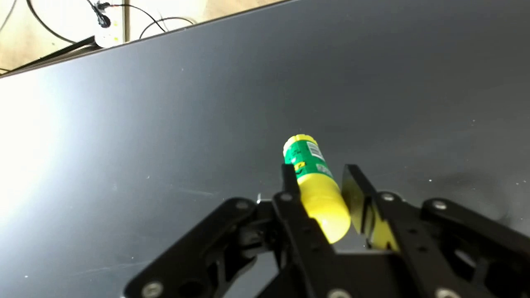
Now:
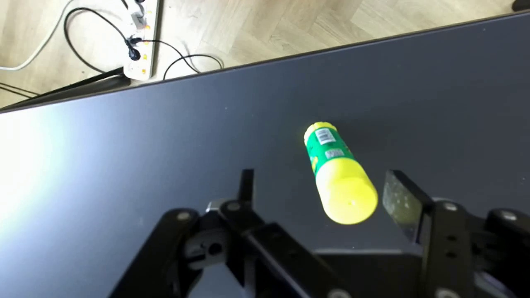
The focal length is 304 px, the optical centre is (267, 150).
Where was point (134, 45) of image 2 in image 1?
[102, 11]
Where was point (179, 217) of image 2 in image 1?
on the gripper
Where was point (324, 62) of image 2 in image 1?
[274, 17]
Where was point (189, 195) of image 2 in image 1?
[158, 159]
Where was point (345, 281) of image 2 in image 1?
on the gripper
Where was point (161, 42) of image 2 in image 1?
[131, 6]
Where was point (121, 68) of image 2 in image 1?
[92, 37]
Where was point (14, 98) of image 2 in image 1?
out of view
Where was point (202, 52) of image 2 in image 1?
[176, 15]
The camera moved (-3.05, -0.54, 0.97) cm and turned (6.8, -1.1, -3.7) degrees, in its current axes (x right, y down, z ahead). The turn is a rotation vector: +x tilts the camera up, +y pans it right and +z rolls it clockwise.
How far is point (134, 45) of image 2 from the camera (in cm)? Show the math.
In image 1: (102, 11)
Lens distortion: small
With the camera's turn undone = (102, 11) rotated by (-6.8, 1.1, 3.7) degrees = (125, 44)
Shift in x = 125 - 134 = -9 px, too small to triangulate
Depth: about 91.1 cm
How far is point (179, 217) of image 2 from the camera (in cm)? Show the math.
In image 1: it moves with the camera, so can't triangulate
Depth: about 10.9 cm
